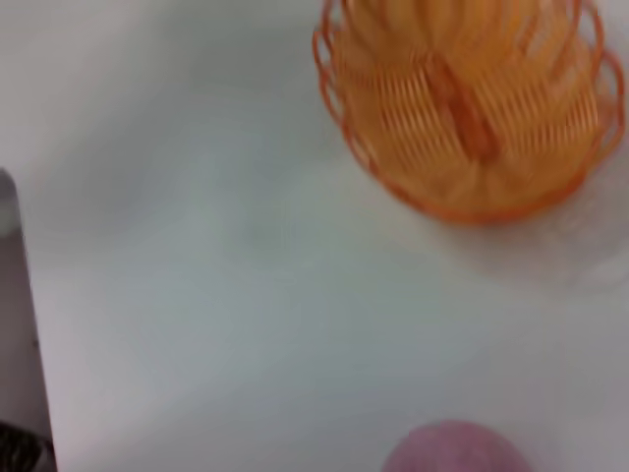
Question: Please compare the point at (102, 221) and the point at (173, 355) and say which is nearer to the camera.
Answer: the point at (173, 355)

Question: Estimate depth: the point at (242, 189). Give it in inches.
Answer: 14.2 inches

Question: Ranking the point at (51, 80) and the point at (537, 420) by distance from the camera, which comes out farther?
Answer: the point at (51, 80)

